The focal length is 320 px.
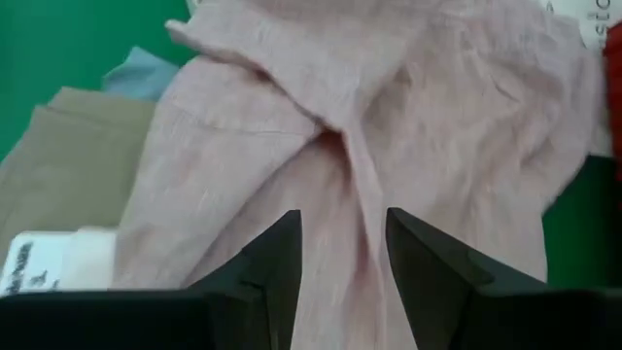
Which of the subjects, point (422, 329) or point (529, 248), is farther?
point (529, 248)

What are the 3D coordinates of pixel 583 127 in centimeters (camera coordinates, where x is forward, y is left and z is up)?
(32.4, -28.7, 5.0)

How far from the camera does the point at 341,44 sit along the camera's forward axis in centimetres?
26.9

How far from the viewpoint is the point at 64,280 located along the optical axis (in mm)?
168

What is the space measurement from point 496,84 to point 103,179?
38.4 cm

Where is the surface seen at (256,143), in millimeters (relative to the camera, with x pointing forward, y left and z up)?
(192, 33, 20)

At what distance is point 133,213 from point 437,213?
0.217m

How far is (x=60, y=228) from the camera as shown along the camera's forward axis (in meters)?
0.185

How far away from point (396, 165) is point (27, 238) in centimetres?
25.1

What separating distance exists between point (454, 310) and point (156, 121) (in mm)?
176

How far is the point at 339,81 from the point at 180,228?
0.155m

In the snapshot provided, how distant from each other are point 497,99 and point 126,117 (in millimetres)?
354

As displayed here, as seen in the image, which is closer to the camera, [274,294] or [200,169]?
[274,294]

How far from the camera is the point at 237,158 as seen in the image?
0.605 ft

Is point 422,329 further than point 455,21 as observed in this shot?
No

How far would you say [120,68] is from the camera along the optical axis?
0.222m

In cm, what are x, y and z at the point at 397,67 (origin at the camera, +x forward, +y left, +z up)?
(27.6, -7.8, 9.5)

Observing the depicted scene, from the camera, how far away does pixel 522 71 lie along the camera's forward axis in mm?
342

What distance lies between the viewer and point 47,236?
179 millimetres

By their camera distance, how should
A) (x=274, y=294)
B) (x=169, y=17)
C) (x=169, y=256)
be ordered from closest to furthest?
(x=274, y=294) → (x=169, y=256) → (x=169, y=17)

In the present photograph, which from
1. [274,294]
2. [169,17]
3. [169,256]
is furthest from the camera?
[169,17]

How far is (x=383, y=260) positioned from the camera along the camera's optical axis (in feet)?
0.694

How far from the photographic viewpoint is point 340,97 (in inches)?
9.09
